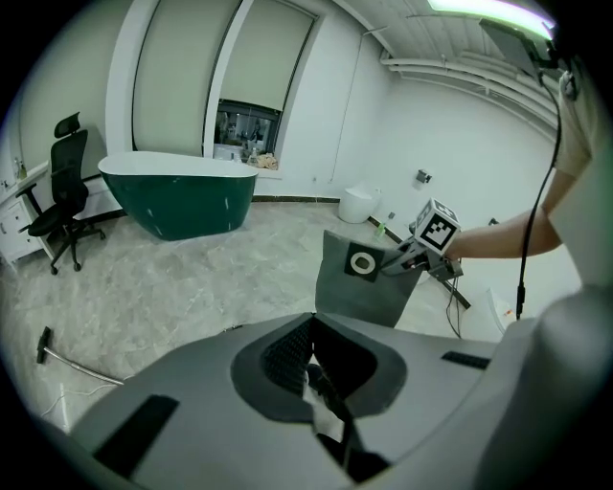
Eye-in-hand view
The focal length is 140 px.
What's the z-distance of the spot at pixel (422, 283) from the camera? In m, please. 1.45
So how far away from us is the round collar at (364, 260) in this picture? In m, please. 0.35
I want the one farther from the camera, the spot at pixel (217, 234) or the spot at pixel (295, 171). spot at pixel (295, 171)
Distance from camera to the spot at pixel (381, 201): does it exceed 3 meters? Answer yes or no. no
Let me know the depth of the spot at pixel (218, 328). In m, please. 0.63
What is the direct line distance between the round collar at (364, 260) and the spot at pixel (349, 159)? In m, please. 2.28
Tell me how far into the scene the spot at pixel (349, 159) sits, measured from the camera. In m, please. 2.07
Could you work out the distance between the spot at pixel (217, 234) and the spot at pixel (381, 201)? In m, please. 2.27
